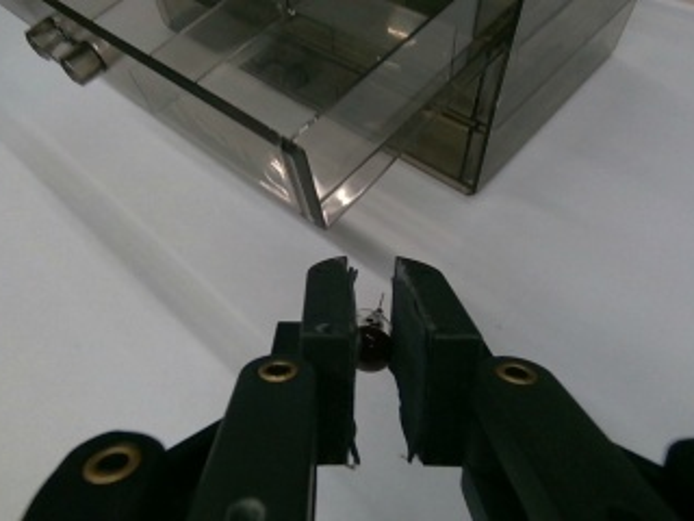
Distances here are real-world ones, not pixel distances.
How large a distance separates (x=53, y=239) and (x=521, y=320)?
0.206 meters

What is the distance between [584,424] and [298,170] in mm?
72

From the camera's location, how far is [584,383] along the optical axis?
6.42 inches

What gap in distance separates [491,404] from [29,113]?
1.000ft

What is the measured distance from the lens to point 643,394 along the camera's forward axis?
0.160 m

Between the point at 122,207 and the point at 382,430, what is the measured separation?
6.17 inches

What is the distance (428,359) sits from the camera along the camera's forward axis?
0.242 feet

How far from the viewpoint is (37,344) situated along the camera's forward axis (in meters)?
0.182

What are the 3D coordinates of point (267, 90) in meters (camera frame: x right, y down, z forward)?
(-0.044, -0.094, 0.257)

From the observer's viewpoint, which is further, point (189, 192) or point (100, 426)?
point (189, 192)

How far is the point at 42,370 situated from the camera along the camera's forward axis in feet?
0.575

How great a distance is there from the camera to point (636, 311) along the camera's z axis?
176 mm

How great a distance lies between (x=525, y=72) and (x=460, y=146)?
0.035 m

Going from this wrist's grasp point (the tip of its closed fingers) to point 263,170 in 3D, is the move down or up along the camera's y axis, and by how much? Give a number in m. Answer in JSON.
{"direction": "up", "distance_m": 0.030}

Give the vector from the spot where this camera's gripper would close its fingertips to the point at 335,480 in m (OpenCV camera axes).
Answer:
(-0.007, 0.064, 0.037)

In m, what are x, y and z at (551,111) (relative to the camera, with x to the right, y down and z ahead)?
(0.096, -0.070, 0.226)

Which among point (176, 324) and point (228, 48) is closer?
point (176, 324)

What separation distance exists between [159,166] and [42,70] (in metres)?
0.135

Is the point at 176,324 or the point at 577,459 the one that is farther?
the point at 176,324

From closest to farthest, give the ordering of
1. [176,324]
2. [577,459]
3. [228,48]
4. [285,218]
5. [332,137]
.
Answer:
1. [577,459]
2. [332,137]
3. [176,324]
4. [285,218]
5. [228,48]

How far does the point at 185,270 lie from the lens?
0.644ft

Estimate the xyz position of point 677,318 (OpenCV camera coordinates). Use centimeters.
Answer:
(11.8, 2.1, 17.4)

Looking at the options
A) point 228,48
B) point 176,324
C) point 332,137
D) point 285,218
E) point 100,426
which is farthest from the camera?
point 228,48

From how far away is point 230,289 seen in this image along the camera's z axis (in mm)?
190

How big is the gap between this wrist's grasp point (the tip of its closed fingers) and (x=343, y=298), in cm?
2.8

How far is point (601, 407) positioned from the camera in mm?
159

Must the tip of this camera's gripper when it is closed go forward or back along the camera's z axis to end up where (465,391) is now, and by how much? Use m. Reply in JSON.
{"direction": "back", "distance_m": 0.038}
